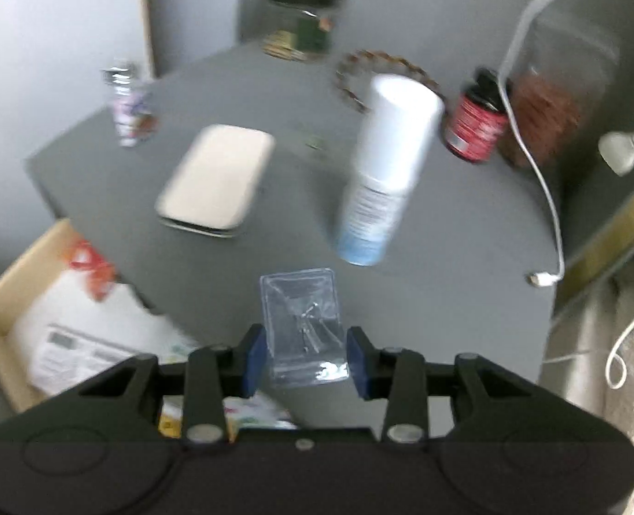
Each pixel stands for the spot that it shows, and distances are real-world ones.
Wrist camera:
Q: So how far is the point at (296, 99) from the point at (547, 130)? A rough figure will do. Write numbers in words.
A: Twenty-nine centimetres.
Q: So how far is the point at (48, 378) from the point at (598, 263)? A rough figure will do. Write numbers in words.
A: Fifty-nine centimetres.
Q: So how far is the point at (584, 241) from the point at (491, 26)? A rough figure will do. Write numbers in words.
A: Twenty-nine centimetres.
